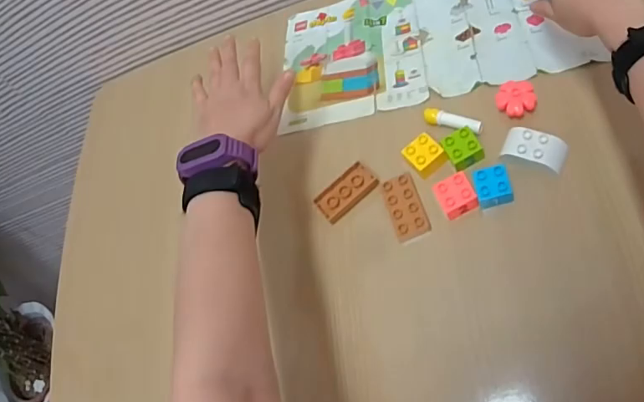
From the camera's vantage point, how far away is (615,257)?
38.5 centimetres

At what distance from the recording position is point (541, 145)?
0.436 metres

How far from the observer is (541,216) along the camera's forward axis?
1.405 feet

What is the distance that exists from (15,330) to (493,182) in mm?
1351

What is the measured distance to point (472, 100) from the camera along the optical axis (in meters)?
0.505

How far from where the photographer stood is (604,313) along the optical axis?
37.0 cm

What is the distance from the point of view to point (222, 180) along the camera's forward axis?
1.287 ft

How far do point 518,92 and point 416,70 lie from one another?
0.415ft

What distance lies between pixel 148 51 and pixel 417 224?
1.716ft

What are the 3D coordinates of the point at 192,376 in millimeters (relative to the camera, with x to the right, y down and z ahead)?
(-78, 106, 290)

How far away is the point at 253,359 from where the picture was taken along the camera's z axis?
1.034ft

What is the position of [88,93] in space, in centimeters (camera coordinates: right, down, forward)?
(-41.1, -17.9, 82.2)

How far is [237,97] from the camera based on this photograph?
0.470 meters

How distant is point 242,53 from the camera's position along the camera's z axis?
0.510 m

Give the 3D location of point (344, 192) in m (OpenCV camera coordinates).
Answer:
(0.022, -0.008, 0.512)
